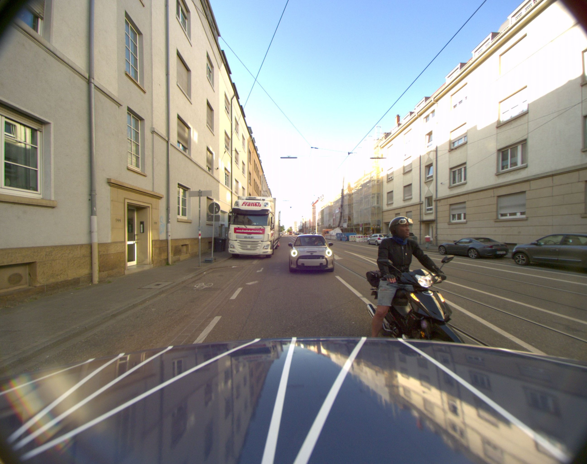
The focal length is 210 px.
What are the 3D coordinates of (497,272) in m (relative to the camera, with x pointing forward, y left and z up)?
(8.35, -8.23, -1.54)

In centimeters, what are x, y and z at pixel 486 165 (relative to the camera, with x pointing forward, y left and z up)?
(1512, -1409, 504)

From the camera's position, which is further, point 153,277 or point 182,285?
point 153,277

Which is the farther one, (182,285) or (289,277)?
(289,277)

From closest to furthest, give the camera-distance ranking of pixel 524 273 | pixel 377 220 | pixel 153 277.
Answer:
pixel 153 277 < pixel 524 273 < pixel 377 220

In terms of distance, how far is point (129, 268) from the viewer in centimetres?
756

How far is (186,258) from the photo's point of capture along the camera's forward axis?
11.0 meters

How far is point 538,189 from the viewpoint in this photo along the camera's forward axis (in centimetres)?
1201

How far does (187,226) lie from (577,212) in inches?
790

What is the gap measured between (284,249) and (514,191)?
1755 centimetres

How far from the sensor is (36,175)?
4.51 meters

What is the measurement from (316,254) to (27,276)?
23.1 ft

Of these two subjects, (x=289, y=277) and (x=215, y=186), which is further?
(x=215, y=186)

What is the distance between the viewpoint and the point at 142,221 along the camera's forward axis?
307 inches

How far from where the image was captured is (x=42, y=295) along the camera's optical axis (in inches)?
175

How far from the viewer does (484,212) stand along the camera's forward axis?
49.9ft

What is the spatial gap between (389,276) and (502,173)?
17.8m

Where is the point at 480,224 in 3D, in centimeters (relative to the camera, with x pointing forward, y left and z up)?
(1560, -1405, 77)

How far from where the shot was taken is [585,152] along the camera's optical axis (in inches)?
397

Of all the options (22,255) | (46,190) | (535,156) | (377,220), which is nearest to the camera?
(22,255)

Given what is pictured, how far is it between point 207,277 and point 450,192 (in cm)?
2099

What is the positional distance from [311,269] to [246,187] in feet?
74.5

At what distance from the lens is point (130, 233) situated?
812 cm
